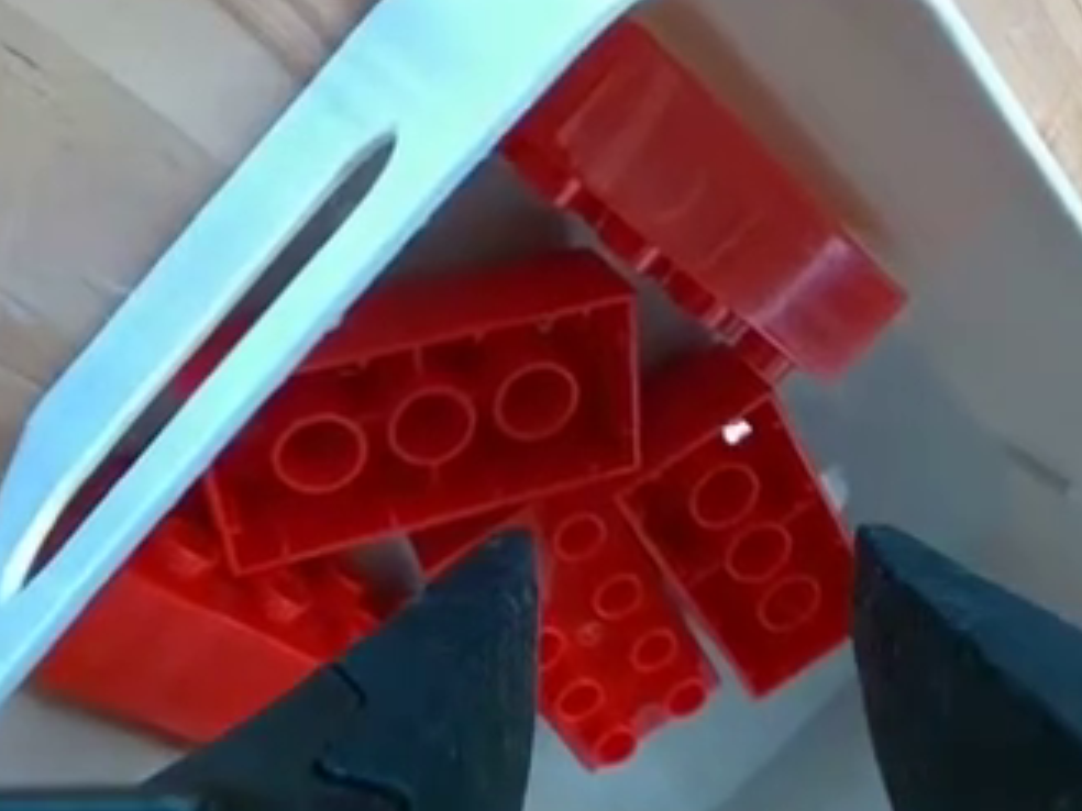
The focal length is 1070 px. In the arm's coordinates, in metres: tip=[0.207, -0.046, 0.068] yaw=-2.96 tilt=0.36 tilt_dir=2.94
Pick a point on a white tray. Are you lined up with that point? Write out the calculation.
White tray: pixel (1030, 489)
Where the gripper would land: (552, 347)
Gap right in the image ≈ 0.116 m
Gap up in the image ≈ -0.062 m
Image right, in the arm's axes = (cos(yaw), sin(yaw)) = (cos(-2.96), sin(-2.96)) = (-0.984, -0.181)
Image up, in the arm's axes = (-sin(yaw), cos(yaw)) = (0.181, -0.984)
Move = gap right × image right + gap up × image up = 0.116 × (-0.984, -0.181) + (-0.062) × (0.181, -0.984) = (-0.125, 0.040) m
Target = tip + move = (0.207, -0.046) + (-0.125, 0.040) = (0.082, -0.006) m
Length of the move = √((-0.125)² + 0.040²) = 0.131 m
Lined up (within 0.02 m)? 0.131 ≥ 0.02, so no
